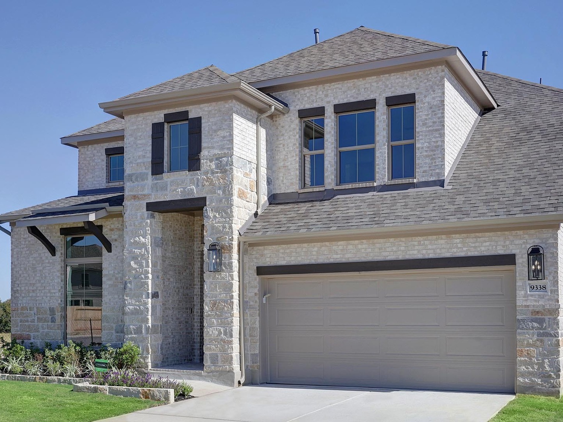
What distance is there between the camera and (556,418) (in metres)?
9.99

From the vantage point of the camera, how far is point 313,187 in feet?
51.2

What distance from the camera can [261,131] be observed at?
15649mm

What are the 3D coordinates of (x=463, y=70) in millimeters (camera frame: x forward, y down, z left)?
(15238, -3073, -3990)

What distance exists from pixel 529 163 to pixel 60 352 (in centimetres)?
1079

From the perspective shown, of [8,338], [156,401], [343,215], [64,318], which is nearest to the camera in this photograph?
[156,401]

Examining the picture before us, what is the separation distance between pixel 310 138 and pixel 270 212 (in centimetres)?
201

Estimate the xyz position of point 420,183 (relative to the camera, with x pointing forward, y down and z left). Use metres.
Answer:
(14.52, -0.58, -2.89)

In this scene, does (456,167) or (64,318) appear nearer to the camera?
(456,167)

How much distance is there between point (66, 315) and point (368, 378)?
8298mm

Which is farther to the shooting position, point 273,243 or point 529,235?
point 273,243

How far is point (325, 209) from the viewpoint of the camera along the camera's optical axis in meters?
14.8

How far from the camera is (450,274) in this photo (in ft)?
42.8

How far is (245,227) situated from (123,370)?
3777 millimetres

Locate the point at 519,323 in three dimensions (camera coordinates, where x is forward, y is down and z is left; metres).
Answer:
(12.12, 1.97, -4.16)

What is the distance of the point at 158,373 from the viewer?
582 inches

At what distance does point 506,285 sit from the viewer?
12.5m

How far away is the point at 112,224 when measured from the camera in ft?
56.8

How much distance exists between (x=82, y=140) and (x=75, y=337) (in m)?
6.02

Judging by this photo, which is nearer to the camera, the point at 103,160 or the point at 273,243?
the point at 273,243

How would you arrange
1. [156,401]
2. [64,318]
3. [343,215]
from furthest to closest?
[64,318]
[343,215]
[156,401]

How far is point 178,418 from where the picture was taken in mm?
10739

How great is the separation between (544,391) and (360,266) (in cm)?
402
